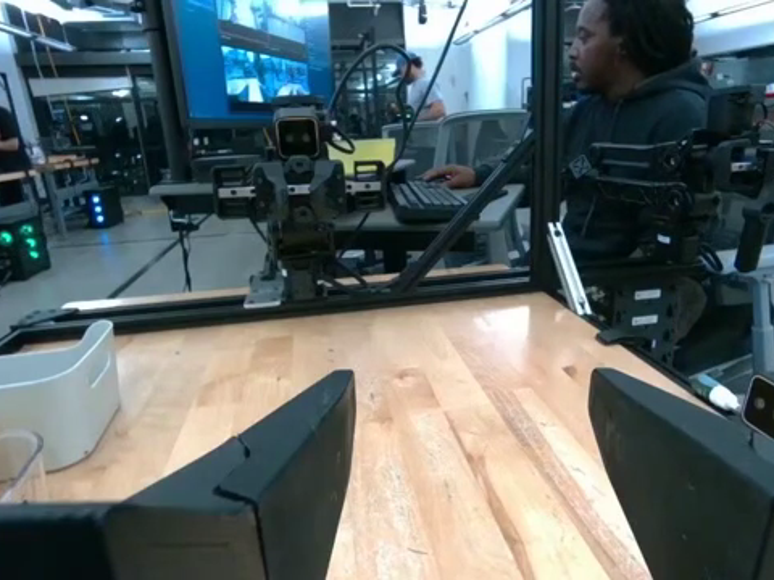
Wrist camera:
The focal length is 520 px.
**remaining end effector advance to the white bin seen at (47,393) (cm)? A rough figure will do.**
24 cm

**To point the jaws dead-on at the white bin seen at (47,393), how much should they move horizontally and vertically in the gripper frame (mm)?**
left 294 mm, down 148 mm

